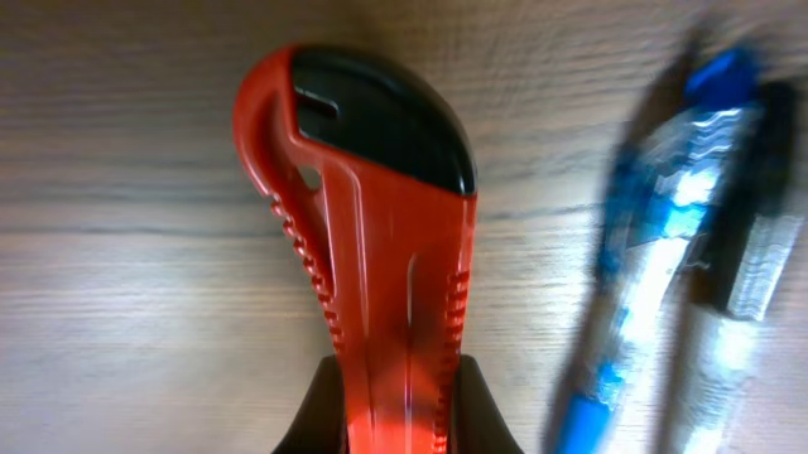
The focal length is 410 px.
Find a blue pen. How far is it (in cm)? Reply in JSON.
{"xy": [679, 175], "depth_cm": 7.9}
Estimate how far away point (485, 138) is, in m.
0.087
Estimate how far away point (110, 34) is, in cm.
8.4
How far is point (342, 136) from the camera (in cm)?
6.5
